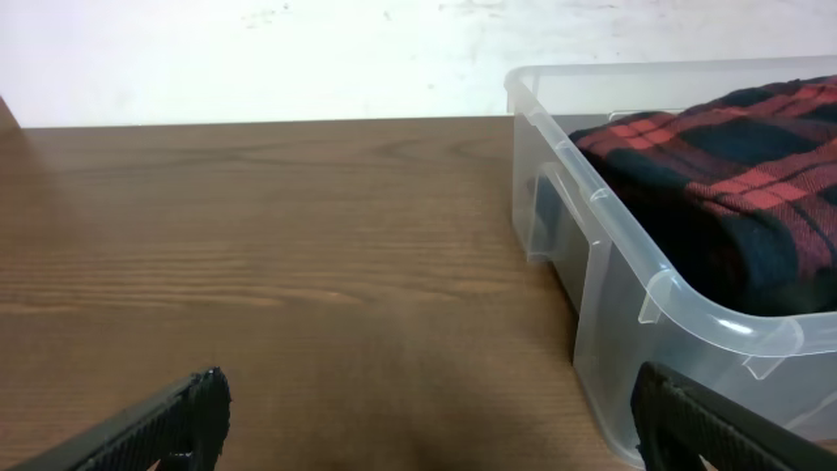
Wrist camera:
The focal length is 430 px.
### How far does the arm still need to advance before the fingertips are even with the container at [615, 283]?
around 4.1 inches

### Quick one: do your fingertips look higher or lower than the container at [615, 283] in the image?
lower

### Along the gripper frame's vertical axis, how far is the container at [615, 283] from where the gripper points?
1.5 inches down

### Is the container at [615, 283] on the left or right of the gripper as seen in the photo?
right

